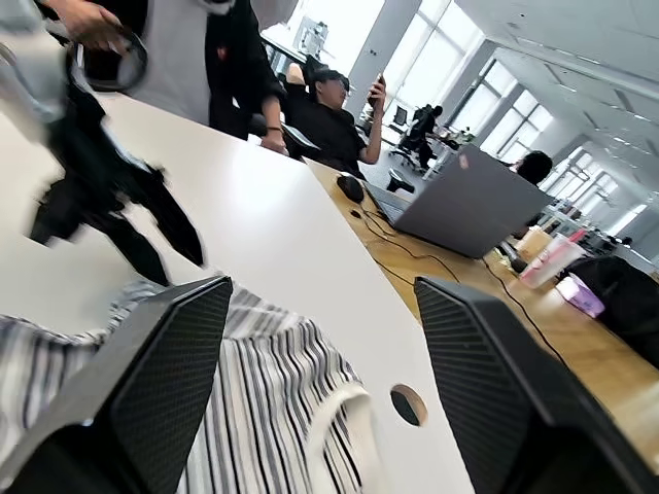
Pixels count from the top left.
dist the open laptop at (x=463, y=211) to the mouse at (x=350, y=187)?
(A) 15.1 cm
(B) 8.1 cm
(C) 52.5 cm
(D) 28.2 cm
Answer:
(D)
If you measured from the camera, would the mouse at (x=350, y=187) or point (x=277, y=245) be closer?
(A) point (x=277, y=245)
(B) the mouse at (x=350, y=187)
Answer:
(A)
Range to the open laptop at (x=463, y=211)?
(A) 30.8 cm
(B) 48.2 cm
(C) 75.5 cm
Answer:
(C)
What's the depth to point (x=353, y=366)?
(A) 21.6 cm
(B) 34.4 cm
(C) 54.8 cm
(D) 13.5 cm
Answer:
(B)
